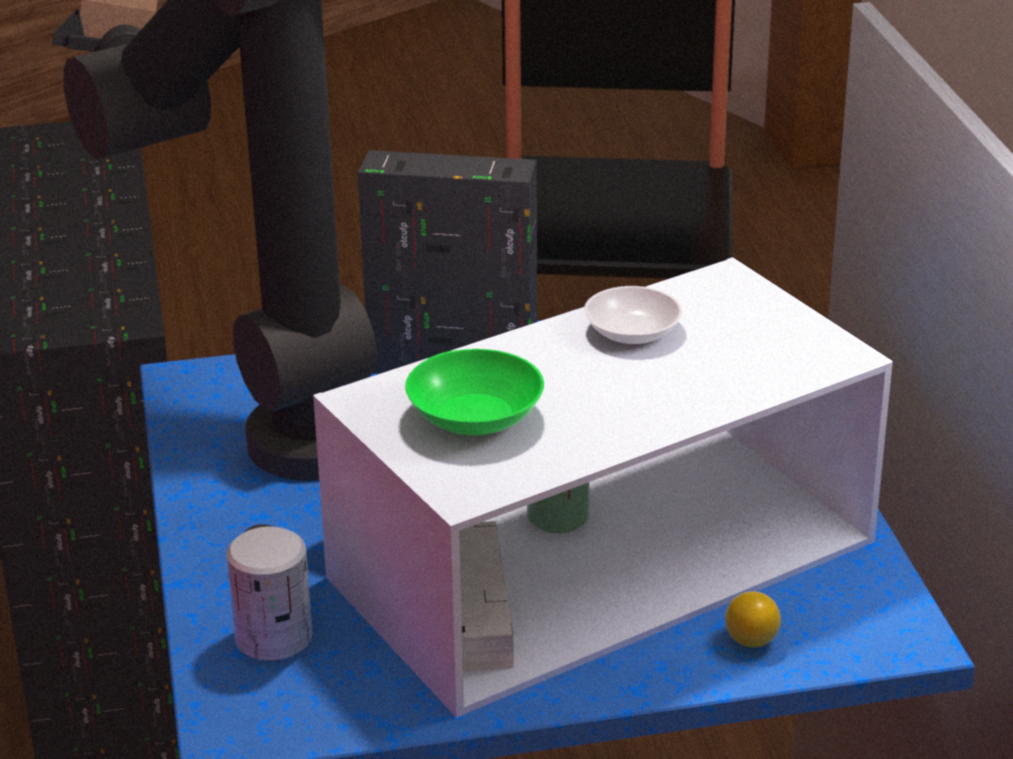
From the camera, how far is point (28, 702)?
3.111 meters

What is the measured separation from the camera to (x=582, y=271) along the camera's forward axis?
362.0 centimetres

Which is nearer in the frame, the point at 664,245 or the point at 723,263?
the point at 723,263

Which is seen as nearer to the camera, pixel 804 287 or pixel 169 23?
pixel 169 23

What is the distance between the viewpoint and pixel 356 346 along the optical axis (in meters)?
2.218

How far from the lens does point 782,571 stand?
2.096 metres

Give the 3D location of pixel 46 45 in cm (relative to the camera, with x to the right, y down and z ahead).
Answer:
(-112.4, -81.5, 513.2)

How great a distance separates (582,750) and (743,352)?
1.329m

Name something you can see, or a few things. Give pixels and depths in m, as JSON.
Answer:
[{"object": "ball", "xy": [752, 619], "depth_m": 1.975}, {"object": "can", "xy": [269, 593], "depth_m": 1.950}]

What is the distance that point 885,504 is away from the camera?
250.3cm

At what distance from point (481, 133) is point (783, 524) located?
308.9 cm

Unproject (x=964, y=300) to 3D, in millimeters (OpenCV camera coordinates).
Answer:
(477, -82, 2189)

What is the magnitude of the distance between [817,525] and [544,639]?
13.27 inches

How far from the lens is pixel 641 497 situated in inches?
86.88

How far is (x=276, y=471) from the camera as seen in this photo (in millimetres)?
2253

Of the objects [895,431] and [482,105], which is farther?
[482,105]

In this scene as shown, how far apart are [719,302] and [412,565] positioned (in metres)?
0.453

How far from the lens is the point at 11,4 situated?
5025 millimetres
